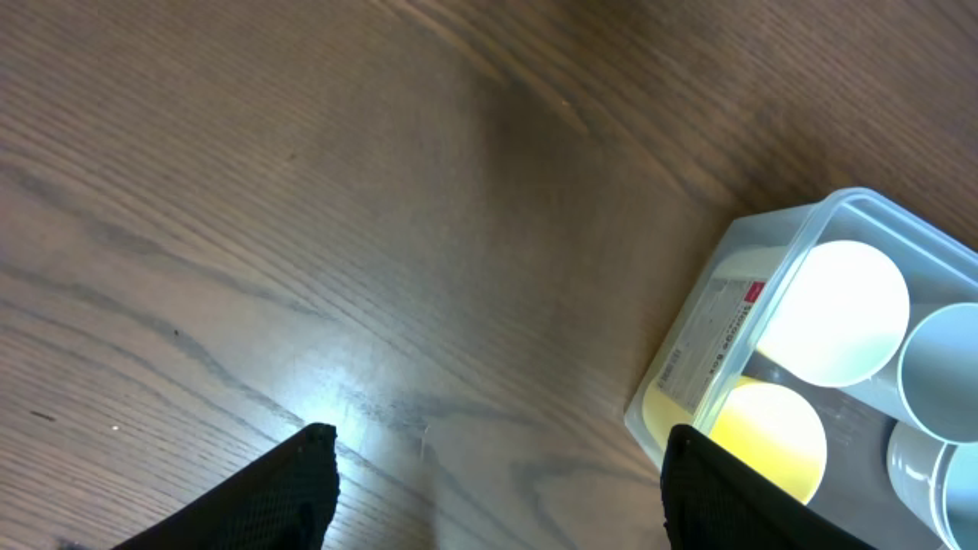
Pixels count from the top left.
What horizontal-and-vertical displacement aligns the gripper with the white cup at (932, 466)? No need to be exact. Move 28cm to the right and 17cm down to align with the white cup at (932, 466).
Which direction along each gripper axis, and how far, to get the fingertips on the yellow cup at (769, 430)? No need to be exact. Measured from the fingertips in gripper coordinates, the yellow cup at (769, 430) lies 14cm to the right, 11cm down and 12cm forward.
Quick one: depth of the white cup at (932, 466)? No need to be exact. Maybe 31cm.
